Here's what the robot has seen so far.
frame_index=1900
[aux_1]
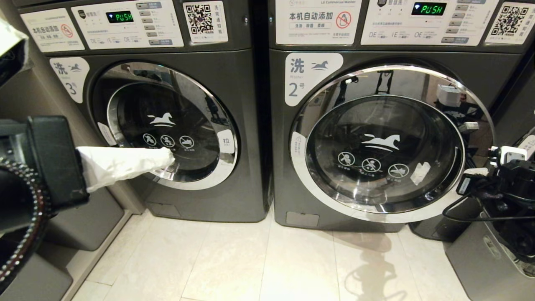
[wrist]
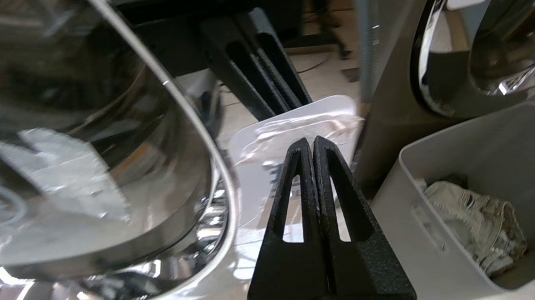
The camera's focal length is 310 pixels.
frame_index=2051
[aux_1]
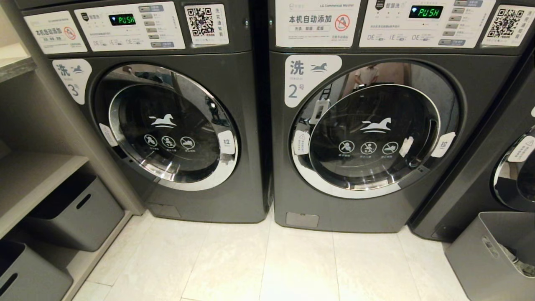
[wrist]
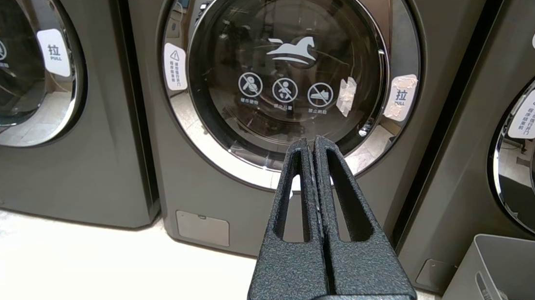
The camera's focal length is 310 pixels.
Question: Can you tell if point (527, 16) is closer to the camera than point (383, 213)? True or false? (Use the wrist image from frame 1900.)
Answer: True

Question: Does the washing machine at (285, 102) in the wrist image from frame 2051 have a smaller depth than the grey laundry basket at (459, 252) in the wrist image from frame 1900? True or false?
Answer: False

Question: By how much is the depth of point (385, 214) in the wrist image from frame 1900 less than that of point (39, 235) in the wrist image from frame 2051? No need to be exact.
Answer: 432 millimetres

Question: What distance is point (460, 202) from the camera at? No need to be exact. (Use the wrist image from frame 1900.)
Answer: 750 millimetres

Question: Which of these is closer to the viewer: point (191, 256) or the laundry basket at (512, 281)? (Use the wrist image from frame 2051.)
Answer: The laundry basket at (512, 281)

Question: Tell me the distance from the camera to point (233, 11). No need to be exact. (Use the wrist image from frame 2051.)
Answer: 635 millimetres

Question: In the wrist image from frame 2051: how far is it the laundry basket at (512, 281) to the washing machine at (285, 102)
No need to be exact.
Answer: 757 millimetres

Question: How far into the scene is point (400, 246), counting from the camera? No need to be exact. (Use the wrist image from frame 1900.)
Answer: 597 millimetres

